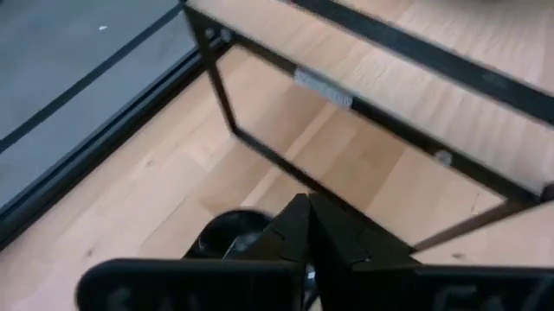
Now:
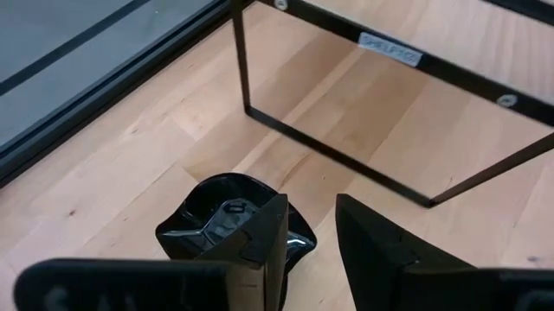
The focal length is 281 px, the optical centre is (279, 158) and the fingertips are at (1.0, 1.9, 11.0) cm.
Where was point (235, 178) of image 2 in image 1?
[244, 216]
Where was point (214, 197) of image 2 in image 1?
[227, 234]
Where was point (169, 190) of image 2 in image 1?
[185, 223]
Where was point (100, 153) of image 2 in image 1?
[117, 187]
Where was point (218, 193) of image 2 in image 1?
[230, 230]
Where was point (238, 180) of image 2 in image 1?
[247, 218]
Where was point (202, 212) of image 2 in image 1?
[218, 245]
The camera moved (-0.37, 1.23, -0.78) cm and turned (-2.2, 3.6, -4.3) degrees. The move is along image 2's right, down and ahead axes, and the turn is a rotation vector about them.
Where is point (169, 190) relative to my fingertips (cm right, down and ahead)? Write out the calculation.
Same point in image 1: (185, 223)
Lens distortion: small
With the camera's turn undone = (185, 223) rotated by (2.2, -3.6, 4.3) degrees = (161, 205)
Parallax in y = 205 - 190 = 15 px
Pixels from centre = 205 - 158 = 47 px
Depth = (focal length * move down - pixels from centre * move ahead) / parallax = (281 * 1.23 - 47 * (-0.78)) / 15 = (345.63 - (-36.66)) / 15 = 382.29 / 15 = 25.5 cm
Right of the camera = (x - centre x) * depth / focal length = (169 - 279) * 25.5 / 281 = -10.0 cm
Down from the camera = (y - centre y) * depth / focal length = (190 - 158) * 25.5 / 281 = 2.9 cm
From the fingertips = (right, down, depth) - fingertips = (-10.0, 2.9, 25.5) - (1.0, 1.9, 11.0) = (-11.0, 1.0, 14.5) cm
Between the fingers? no
